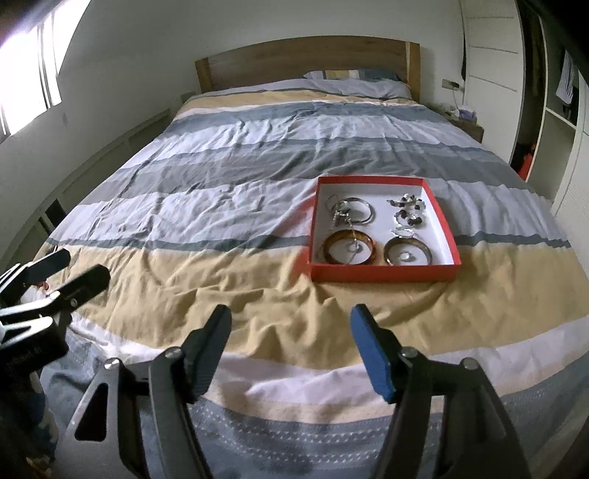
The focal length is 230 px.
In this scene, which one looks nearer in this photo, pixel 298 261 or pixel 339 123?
pixel 298 261

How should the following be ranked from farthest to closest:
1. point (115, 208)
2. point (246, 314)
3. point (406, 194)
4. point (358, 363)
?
point (115, 208)
point (406, 194)
point (246, 314)
point (358, 363)

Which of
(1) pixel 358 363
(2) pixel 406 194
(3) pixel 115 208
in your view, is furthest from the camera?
(3) pixel 115 208

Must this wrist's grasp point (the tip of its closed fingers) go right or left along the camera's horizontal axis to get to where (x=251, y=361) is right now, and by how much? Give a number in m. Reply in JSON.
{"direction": "left", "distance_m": 0.042}

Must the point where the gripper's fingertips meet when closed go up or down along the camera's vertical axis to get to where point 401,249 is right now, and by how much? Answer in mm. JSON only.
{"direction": "up", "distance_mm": 35}

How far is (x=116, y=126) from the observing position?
113.7 centimetres

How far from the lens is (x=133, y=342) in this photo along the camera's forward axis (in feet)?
0.77

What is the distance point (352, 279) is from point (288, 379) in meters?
0.14

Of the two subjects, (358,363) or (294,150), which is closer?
(358,363)

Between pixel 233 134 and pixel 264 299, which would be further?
pixel 233 134

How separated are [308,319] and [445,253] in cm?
22.1

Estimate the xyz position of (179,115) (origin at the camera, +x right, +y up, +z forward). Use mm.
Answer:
(-771, 919, 1227)

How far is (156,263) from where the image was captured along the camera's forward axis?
0.34 metres

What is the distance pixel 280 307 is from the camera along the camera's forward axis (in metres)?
0.26

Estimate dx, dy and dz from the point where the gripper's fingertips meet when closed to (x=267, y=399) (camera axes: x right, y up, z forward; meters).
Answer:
(-0.024, -0.111, 0.056)

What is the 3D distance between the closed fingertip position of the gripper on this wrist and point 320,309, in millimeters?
120

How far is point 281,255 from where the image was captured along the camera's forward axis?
0.32 m

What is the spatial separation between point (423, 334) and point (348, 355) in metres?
0.09

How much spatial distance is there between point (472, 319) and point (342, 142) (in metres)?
0.55

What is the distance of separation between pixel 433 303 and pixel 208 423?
11.37 inches

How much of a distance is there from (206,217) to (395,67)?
1827mm

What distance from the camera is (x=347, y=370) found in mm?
196

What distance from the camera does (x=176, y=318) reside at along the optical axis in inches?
9.92

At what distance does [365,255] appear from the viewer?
0.31 meters

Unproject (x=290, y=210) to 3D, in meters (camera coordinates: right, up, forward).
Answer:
(-0.001, 0.063, 0.378)

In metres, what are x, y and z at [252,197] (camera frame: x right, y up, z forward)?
(-0.076, 0.100, 0.432)

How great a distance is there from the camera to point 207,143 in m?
0.74
